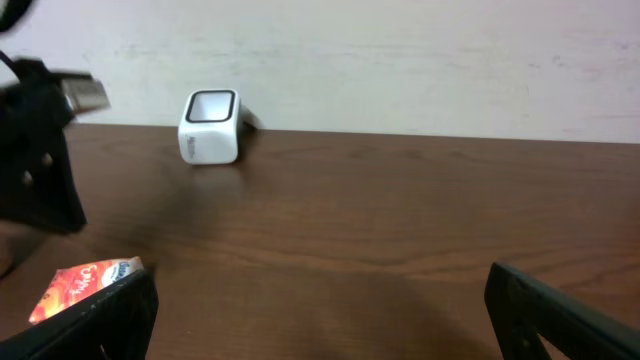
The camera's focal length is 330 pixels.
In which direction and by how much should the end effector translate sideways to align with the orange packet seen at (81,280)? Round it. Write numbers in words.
Left by twenty centimetres.
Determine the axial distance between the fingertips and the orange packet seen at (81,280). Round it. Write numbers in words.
Fourteen centimetres.
